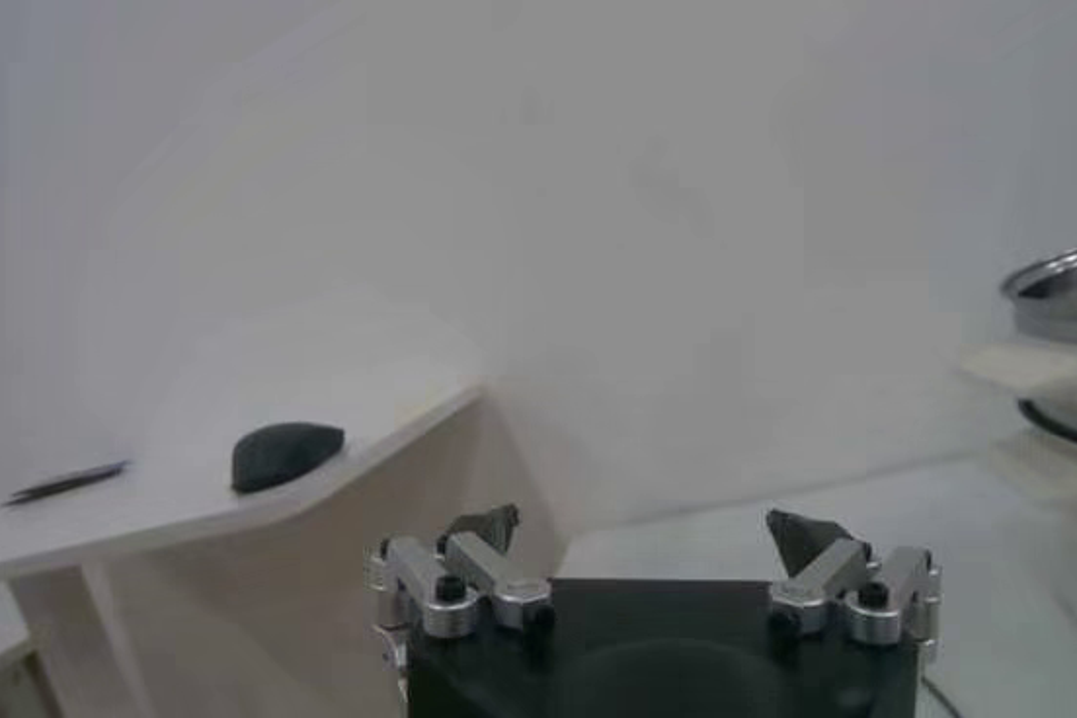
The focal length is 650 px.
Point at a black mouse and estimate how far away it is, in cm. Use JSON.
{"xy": [279, 451], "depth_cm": 47.8}
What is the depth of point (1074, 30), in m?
0.594
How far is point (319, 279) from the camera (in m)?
0.751
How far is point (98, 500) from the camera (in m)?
0.659
